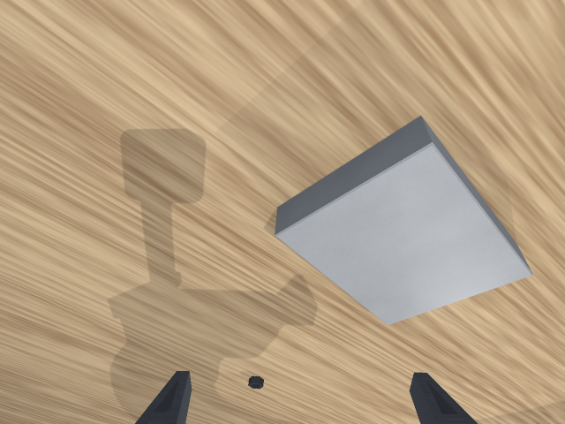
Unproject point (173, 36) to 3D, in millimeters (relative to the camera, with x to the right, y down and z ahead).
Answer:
(-45, -72, 155)

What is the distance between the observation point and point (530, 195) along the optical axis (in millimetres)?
201

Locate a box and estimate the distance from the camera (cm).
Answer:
[402,229], 18.9 cm

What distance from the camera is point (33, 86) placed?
6.79 inches

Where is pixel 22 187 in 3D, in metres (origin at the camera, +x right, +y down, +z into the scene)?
(-0.153, -0.014, 0.216)

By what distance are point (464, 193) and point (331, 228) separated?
6.1cm

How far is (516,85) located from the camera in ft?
0.53

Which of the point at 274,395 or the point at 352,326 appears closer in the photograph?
the point at 352,326

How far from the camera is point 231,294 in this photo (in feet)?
0.91

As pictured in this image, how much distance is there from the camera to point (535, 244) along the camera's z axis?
224 millimetres

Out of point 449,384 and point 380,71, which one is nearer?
point 380,71

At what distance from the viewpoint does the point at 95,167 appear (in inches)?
8.00

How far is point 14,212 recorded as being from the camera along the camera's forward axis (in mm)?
231

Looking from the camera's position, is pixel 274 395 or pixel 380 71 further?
pixel 274 395

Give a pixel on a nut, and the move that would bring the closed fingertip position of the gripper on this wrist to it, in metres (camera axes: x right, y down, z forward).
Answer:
(256, 382), offset (-0.031, 0.110, 0.242)

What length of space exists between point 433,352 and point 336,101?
23.7 cm

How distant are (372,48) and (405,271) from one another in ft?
0.39

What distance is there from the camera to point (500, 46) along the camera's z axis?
152mm

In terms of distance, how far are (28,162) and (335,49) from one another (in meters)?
0.17
